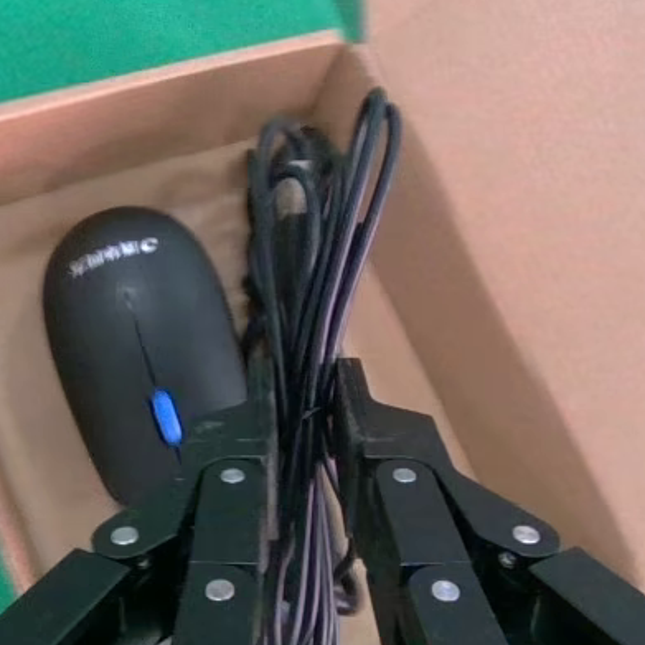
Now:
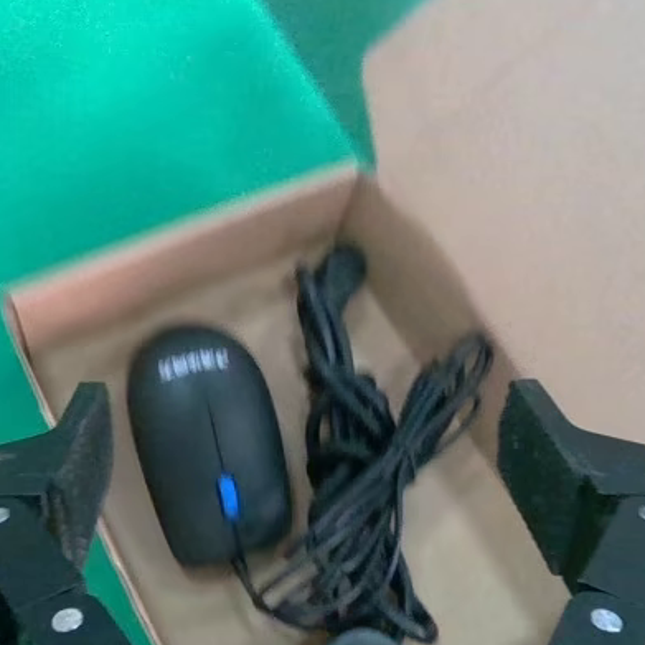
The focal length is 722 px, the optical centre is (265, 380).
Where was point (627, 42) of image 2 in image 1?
out of view
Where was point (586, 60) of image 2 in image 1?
out of view
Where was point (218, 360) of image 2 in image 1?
[143, 257]
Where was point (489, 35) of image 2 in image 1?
out of view
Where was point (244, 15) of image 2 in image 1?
out of view
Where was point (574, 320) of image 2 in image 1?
[575, 260]
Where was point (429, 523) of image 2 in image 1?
hidden
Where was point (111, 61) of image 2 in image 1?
out of view
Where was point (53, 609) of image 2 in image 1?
on the gripper
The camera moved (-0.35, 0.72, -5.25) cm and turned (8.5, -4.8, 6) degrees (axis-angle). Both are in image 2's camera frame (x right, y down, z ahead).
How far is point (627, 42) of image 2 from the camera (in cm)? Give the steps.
Match in image 1: out of view, so can't triangulate
Depth by eye ≈ 25.9 cm
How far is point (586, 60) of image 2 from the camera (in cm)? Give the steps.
Match in image 1: out of view, so can't triangulate
Depth by eye ≈ 26.6 cm
